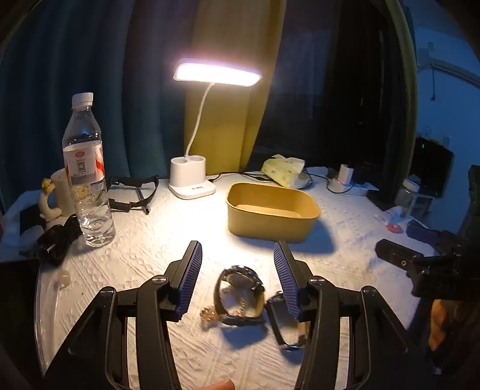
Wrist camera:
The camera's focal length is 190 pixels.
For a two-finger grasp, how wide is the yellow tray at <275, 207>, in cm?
It's about 14.9 cm across.

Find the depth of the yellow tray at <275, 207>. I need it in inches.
I'd say 15.6 in.

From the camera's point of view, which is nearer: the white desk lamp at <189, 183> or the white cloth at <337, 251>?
The white cloth is closer to the camera.

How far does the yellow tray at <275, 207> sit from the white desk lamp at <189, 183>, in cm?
roughly 21.2 cm

